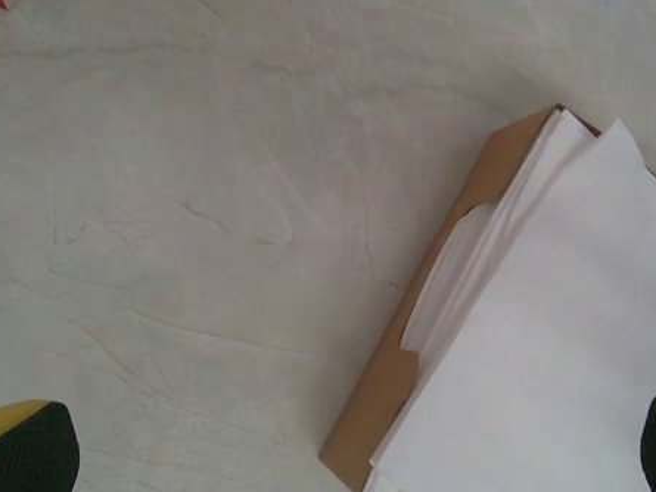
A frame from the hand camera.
**Estimate how far from the lens the brown cardboard located at 375,407 is.**
I'd estimate 26.4 cm.

**Could you work out the distance between the brown cardboard located at 375,407 and point 454,145?**
It's about 15.1 cm.

**Between point 454,145 and point 136,329, which is at greater depth?**
Point 454,145, I'd say.

**What depth would a depth sensor at the camera report for point 145,488?**
The camera is 26.4 cm from point 145,488.

